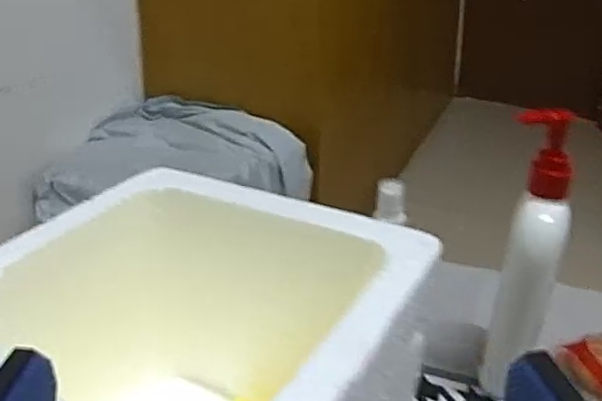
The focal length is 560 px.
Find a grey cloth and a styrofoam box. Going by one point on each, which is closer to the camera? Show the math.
Grey cloth: pixel (164, 132), depth ≈ 150.1 cm
Styrofoam box: pixel (178, 297), depth ≈ 32.4 cm
Comparison: 32.4 < 150.1
Answer: styrofoam box
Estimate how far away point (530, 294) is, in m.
0.318
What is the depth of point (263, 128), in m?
1.480
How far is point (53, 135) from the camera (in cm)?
139.4
